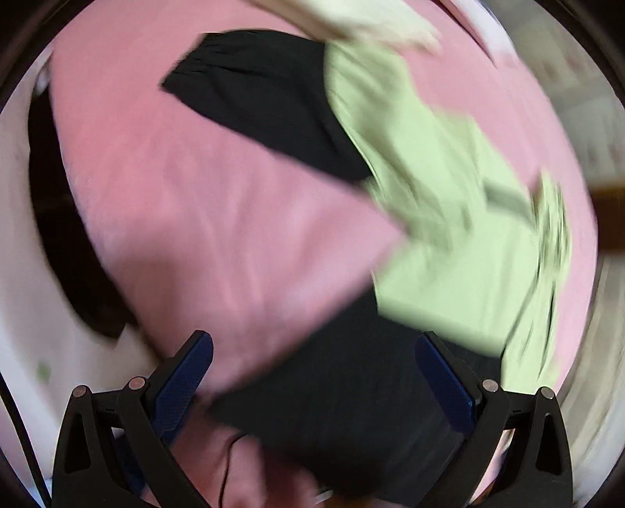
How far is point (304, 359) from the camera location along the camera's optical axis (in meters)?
0.20

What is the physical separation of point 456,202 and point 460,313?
137 mm

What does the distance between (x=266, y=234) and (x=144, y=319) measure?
0.446 ft

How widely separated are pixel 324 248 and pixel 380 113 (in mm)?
179

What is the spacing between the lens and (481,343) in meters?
0.25

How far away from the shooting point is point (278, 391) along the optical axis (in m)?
0.19

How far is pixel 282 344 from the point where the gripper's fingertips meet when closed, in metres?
0.08

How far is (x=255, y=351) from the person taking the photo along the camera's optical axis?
0.19 meters

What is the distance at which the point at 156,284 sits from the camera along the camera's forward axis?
175 mm

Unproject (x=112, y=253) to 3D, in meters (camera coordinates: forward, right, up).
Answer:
(0.165, -0.183, 0.011)

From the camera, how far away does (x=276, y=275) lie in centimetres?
19.1

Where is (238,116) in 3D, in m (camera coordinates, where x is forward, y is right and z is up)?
(0.194, -0.070, 0.143)

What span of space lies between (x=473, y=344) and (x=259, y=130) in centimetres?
34.8

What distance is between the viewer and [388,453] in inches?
8.05

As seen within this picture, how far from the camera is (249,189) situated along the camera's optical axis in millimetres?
192

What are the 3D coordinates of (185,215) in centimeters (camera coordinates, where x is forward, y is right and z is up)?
(18.1, -10.6, 4.1)

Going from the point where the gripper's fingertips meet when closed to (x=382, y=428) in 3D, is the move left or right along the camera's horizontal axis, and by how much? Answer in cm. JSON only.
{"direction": "right", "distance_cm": 7.6}

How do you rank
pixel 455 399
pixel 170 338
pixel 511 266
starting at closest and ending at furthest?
pixel 455 399
pixel 170 338
pixel 511 266

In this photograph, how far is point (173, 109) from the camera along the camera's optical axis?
0.18m

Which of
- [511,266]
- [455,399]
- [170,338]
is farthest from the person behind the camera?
[511,266]

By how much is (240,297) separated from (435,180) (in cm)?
24.9

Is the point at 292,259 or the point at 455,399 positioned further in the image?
the point at 292,259

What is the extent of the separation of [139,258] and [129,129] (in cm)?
14.5

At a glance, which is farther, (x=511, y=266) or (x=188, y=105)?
(x=511, y=266)

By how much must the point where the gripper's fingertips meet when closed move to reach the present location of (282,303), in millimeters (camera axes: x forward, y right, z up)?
(64, -23, 3)

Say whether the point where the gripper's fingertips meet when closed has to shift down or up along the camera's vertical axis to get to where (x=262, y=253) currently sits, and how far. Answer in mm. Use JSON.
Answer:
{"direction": "up", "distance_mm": 44}
